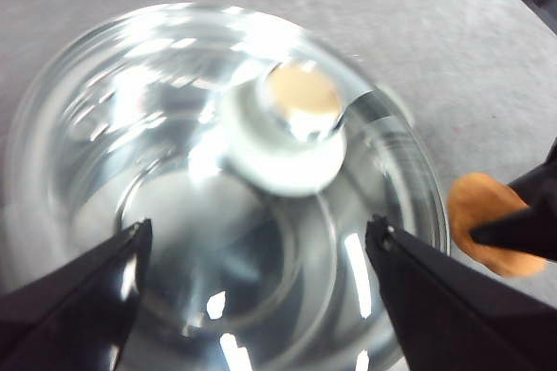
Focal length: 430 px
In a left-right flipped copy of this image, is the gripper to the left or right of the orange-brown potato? right
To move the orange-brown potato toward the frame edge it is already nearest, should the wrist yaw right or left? left
